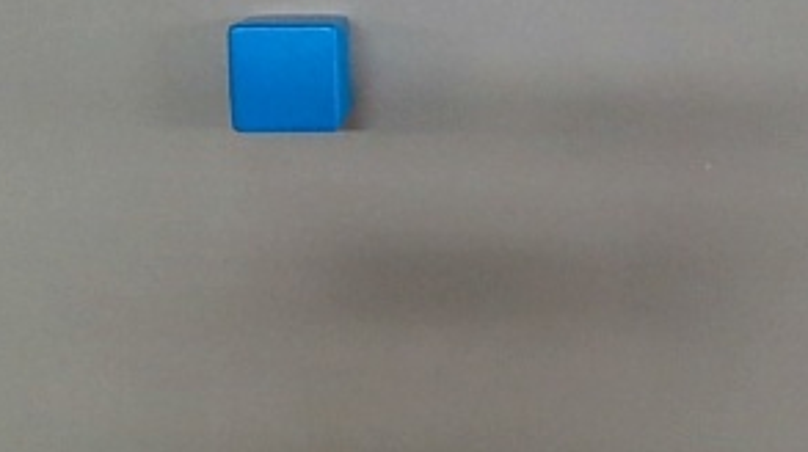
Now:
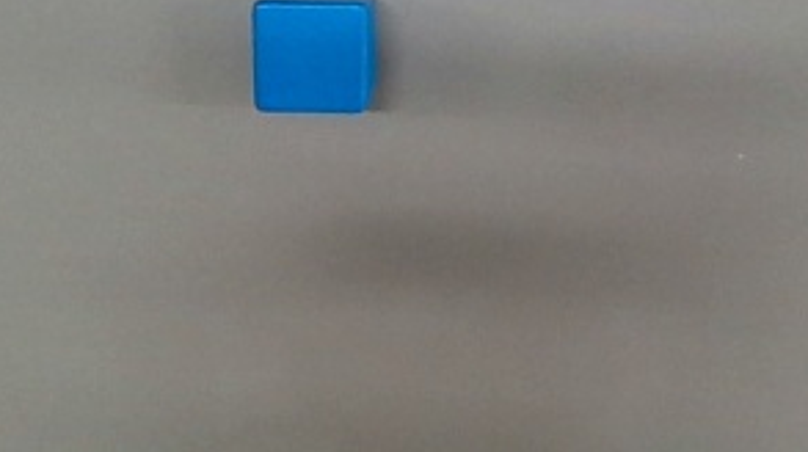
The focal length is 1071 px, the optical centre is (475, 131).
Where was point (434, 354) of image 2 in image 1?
[415, 367]
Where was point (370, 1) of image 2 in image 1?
[343, 23]
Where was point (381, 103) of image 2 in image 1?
[355, 122]
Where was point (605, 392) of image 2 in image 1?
[584, 402]
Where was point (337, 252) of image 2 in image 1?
[318, 269]
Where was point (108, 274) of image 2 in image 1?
[95, 296]
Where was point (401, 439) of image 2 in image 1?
out of view
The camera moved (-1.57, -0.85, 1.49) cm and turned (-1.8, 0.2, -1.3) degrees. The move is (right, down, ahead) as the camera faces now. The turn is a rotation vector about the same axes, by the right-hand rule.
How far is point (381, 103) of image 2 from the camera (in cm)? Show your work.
Same point in image 1: (355, 122)
Lens distortion: small
Corrected for the turn = (355, 122) rotated by (1.8, -0.2, 1.3) degrees = (352, 86)
Shift in x = 352 - 381 = -29 px
Pixels from centre = 352 - 475 = -123 px
Depth = (focal length · move right - pixels from centre · move ahead) / shift = (1071 · (-1.57) - (-123) · 1.49) / (-29) = (-1681.47 - (-183.27)) / (-29) = -1498.2 / (-29) = 51.7 cm
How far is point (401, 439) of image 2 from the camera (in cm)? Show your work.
Same point in image 1: out of view, so can't triangulate
Depth by eye ≈ 56.4 cm
